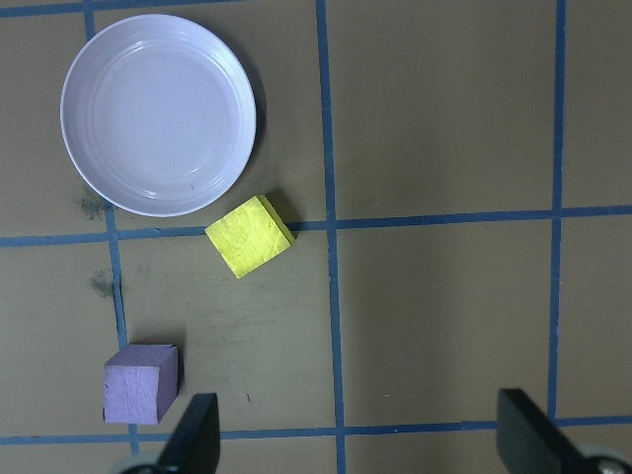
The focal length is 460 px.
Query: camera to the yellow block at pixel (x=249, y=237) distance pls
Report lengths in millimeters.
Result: About 439 millimeters
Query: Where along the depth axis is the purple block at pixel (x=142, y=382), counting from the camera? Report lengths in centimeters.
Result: About 45.9 centimeters
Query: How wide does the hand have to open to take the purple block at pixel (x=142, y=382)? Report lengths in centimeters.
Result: About 7.8 centimeters
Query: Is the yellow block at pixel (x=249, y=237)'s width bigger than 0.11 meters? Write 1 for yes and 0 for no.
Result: 0
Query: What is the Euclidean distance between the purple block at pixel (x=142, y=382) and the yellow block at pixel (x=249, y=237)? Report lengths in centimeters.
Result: About 18.4 centimeters
